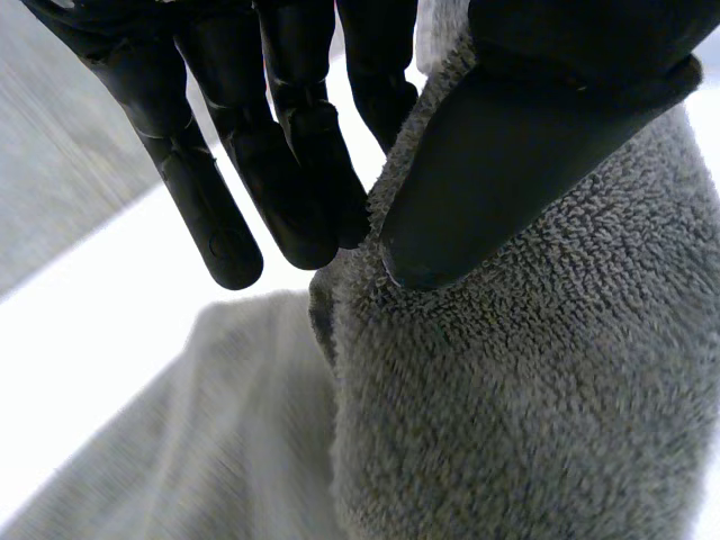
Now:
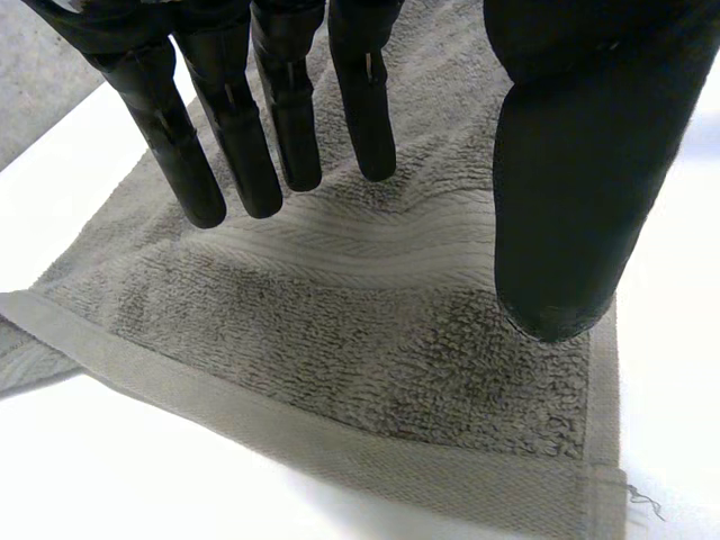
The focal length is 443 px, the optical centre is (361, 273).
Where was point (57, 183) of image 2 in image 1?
[167, 240]
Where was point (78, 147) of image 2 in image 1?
hidden
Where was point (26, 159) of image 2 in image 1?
[149, 201]
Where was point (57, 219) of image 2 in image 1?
[158, 283]
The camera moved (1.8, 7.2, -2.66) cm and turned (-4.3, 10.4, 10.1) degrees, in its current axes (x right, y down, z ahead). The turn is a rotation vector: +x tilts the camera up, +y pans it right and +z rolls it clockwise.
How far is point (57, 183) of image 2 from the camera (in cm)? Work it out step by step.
Same point in image 1: (167, 240)
Lens distortion: small
Without the rotation = (167, 240) rotated by (4.3, -10.4, -10.1) degrees = (54, 247)
Shift in y = 247 − 183 = 64 px
Pixels from centre = 247 − 273 = -26 px
Depth = (focal length × move down − pixels from centre × move ahead) / shift = (443 × 7.2 − (-26) × (-2.66)) / 64 = (3189.6 − 69.16) / 64 = 3120.44 / 64 = 48.8 cm
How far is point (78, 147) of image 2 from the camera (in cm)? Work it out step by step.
Same point in image 1: hidden, so can't triangulate
Depth ≈ 54.0 cm
